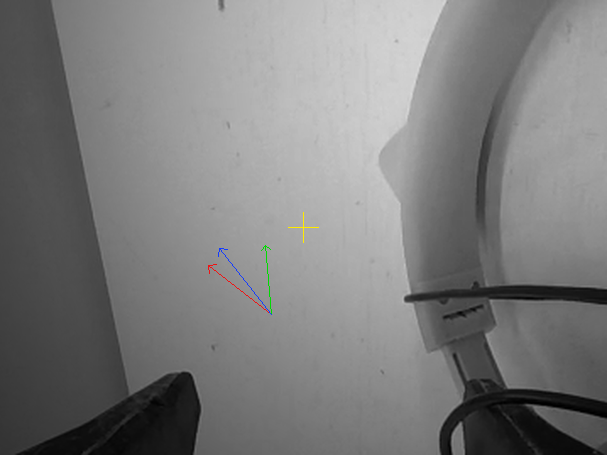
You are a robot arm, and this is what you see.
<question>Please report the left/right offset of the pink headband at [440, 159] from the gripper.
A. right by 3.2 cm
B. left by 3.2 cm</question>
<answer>A</answer>
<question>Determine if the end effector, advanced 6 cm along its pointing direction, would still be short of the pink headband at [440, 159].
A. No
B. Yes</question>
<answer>B</answer>
